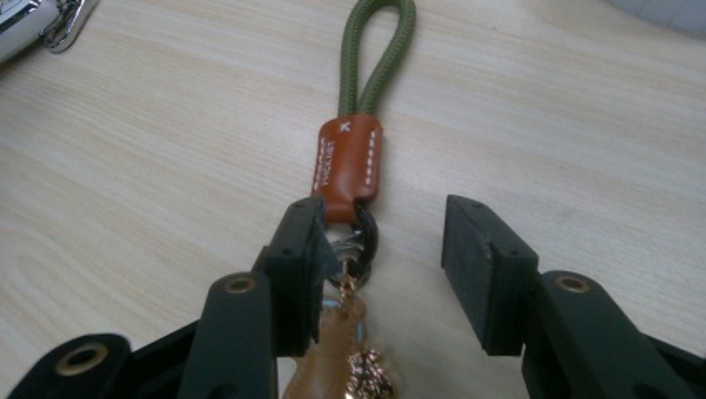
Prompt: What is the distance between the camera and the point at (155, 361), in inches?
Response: Depth: 2.4 in.

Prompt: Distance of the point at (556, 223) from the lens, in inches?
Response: 4.8 in from the camera.

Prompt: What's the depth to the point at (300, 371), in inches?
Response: Close to 4.3 in.

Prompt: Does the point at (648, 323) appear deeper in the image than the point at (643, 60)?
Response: No.

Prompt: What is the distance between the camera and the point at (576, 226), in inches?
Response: About 4.7 in from the camera.

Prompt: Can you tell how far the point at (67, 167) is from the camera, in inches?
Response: Roughly 6.7 in.

